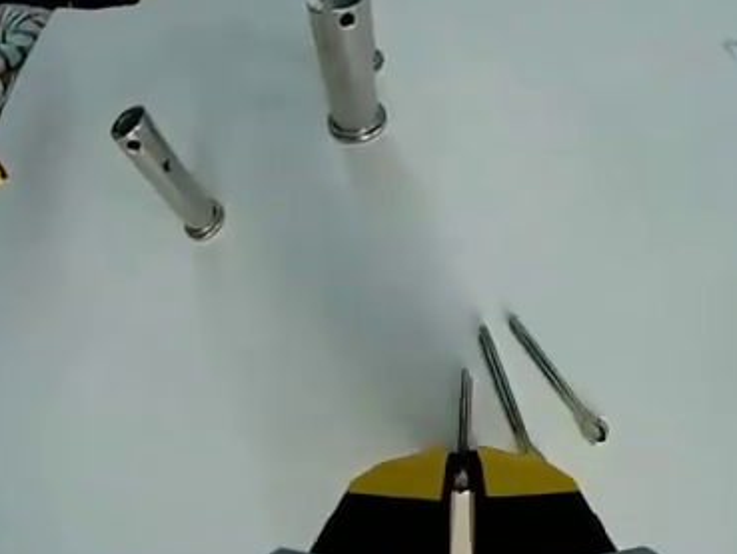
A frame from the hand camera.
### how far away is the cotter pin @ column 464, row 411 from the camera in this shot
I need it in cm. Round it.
13 cm

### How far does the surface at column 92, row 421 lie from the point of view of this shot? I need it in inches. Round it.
6 in

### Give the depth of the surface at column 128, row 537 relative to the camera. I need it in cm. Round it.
12 cm

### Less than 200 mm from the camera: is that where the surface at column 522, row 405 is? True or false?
true

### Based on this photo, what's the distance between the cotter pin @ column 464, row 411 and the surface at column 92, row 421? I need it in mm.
149 mm

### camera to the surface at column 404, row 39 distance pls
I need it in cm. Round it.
20 cm

